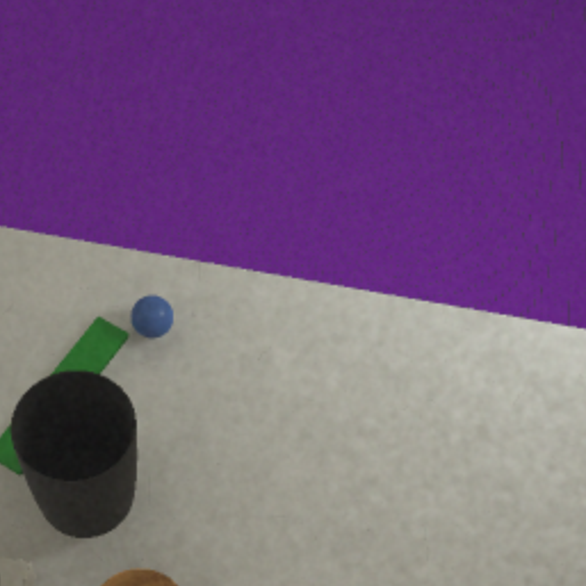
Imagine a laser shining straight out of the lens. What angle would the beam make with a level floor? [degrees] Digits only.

57

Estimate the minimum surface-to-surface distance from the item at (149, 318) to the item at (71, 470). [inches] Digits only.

4.4

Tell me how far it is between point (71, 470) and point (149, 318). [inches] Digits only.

6.0

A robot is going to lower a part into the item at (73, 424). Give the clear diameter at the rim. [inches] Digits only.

3.5

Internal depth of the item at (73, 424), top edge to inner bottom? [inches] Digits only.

5.3

